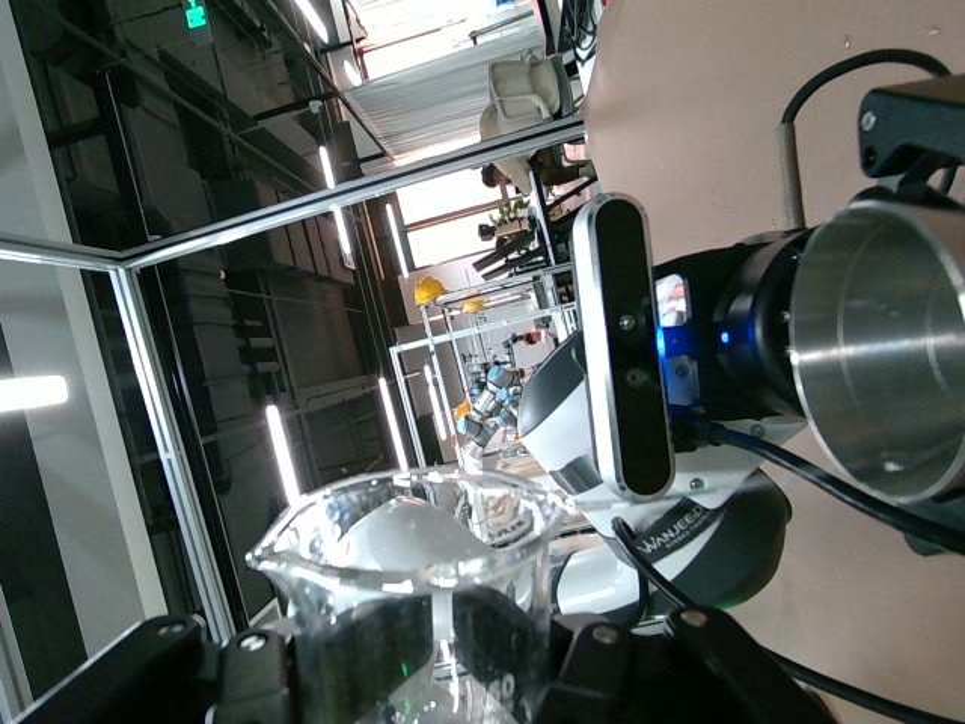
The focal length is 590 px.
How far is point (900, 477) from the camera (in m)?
0.159
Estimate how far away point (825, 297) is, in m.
0.172
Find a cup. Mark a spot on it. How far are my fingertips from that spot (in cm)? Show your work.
Where the fingertips would meet: at (447, 576), depth ~ 16.4 cm
Cup: at (410, 573), depth ~ 9.8 cm
Forward = object depth - fingertip depth = 9.8 - 16.4 = -6.6 cm
Right of the fingertips ~ -0.2 cm
Down from the fingertips ~ -2.5 cm
Total distance = sqrt(forward**2 + right**2 + down**2) = sqrt((-6.6)**2 + (-0.2)**2 + (-2.5)**2) = 7.1 cm
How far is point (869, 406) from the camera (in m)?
0.171
